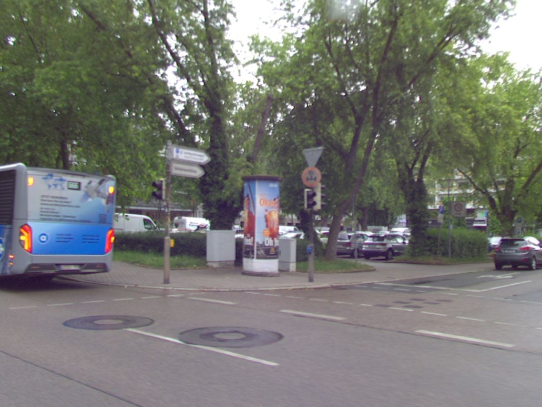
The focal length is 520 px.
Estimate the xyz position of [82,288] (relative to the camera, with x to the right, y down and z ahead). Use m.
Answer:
(-4.86, 2.13, 13.50)

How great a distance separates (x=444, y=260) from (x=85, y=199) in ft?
71.4

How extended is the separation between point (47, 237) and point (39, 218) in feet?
1.41

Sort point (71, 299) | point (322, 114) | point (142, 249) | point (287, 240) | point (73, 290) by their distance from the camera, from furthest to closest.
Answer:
point (142, 249), point (322, 114), point (287, 240), point (73, 290), point (71, 299)

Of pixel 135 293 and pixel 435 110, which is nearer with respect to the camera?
pixel 135 293

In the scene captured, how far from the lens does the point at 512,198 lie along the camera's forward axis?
40.0 m

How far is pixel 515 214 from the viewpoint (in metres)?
41.3

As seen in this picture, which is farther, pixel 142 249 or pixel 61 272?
pixel 142 249

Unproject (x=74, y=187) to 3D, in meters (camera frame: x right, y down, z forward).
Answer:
(-4.58, -0.37, 12.23)

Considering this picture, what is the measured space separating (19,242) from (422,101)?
56.5 ft

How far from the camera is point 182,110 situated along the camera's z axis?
68.7 ft

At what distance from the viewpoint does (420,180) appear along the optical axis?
30.0 metres

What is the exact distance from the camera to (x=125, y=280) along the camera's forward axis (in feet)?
50.0

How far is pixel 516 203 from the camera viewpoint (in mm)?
40967

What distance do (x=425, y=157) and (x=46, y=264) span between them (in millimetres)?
24104

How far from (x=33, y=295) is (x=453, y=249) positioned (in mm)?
24937

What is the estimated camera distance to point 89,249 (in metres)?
12.5

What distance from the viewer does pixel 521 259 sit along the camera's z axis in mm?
25467

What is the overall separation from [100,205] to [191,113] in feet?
27.2

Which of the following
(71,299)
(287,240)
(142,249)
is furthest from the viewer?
(142,249)

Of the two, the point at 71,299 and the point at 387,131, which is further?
the point at 387,131

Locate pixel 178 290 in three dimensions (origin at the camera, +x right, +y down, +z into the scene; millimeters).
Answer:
(-2436, 2219, 13809)

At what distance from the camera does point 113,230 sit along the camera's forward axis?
13039 millimetres
